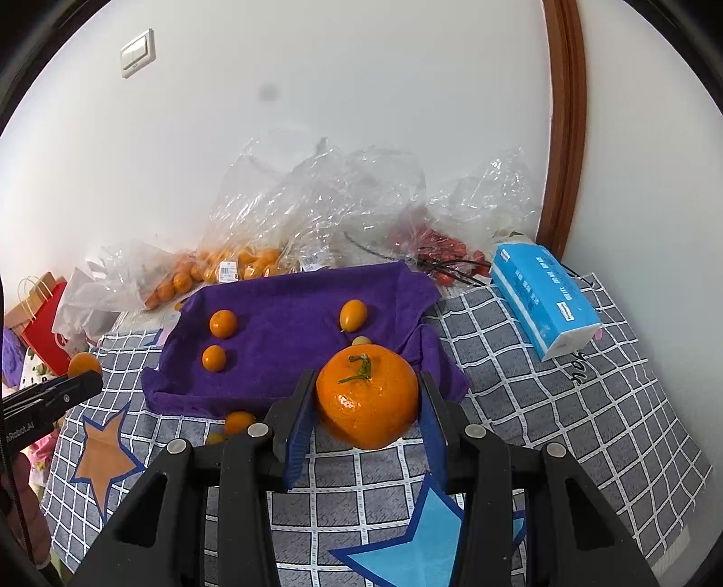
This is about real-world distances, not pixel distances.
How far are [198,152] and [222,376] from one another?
401mm

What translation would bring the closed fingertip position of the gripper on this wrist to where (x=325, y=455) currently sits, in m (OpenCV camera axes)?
(-0.040, 0.104, 0.107)

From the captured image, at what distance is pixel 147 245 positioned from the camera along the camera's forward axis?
1.235ft

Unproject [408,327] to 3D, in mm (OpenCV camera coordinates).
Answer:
(48, 22, 317)

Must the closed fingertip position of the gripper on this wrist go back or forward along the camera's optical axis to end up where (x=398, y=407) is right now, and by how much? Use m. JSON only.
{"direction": "back", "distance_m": 0.036}

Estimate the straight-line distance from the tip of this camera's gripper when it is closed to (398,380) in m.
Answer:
0.033

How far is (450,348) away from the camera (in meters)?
0.311

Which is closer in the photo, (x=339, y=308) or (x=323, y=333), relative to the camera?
(x=323, y=333)

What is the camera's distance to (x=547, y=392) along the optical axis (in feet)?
0.791

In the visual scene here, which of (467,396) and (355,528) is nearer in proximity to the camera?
(355,528)

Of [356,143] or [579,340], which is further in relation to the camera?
[356,143]

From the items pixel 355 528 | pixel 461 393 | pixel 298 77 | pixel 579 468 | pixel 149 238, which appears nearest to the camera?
pixel 579 468

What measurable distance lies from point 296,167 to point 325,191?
4.42 inches

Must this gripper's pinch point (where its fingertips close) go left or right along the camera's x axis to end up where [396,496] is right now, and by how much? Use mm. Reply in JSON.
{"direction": "right", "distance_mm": 25}

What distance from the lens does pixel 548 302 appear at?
0.263 metres

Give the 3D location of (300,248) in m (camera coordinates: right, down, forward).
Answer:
(-0.101, -0.090, 0.411)

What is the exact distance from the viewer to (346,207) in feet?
1.191

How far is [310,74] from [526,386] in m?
0.533

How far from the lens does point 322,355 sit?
12.65 inches

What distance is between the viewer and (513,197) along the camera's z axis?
0.377 m

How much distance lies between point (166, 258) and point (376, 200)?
388mm

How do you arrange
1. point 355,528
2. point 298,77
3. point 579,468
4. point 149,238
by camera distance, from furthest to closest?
point 149,238
point 298,77
point 355,528
point 579,468

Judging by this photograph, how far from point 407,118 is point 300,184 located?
0.701ft

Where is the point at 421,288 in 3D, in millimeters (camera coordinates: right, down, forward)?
(69, -24, 348)

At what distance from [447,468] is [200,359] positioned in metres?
0.366

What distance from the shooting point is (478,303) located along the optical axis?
0.350m

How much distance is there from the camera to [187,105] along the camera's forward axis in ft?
1.045
